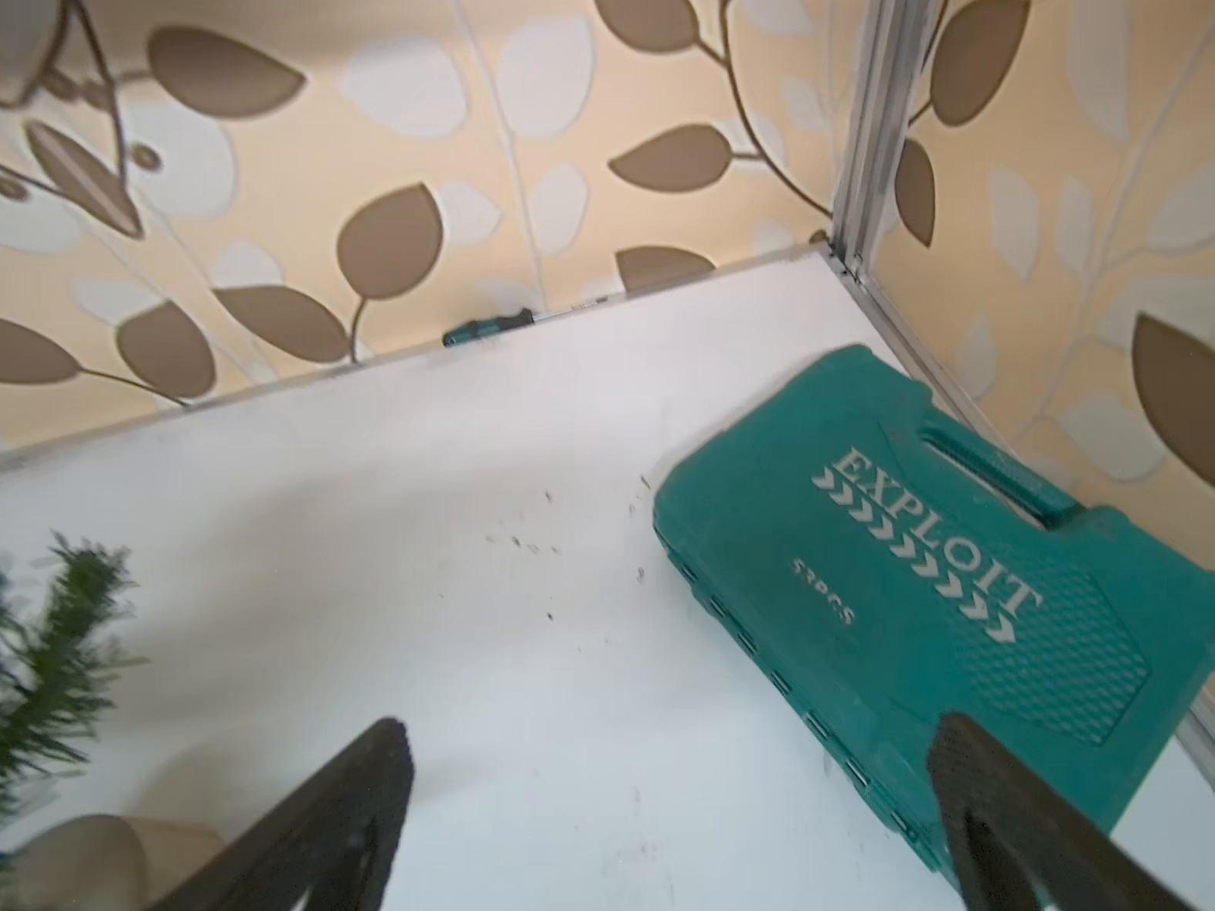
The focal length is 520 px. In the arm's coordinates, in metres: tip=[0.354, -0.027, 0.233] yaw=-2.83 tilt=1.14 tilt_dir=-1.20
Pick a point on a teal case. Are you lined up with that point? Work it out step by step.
Teal case: pixel (919, 587)
Where the gripper would land if lowered straight down: (714, 847)
Error right in the picture ≈ 0.113 m
Error up in the picture ≈ 0.100 m
Picture right, in the arm's axes = (cos(yaw), sin(yaw)) = (cos(-2.83), sin(-2.83)) = (-0.952, -0.307)
Picture up, in the arm's axes = (-sin(yaw), cos(yaw)) = (0.307, -0.952)
Move = error right · picture right + error up · picture up = 0.113 · (-0.952, -0.307) + 0.100 · (0.307, -0.952) = (-0.077, -0.130) m
New position = tip + move = (0.354, -0.027) + (-0.077, -0.130) = (0.277, -0.157) m
Length of the move = √((-0.077)² + (-0.130)²) = 0.151 m
Lined up (within 0.02 m)? 0.151 ≥ 0.02, so no
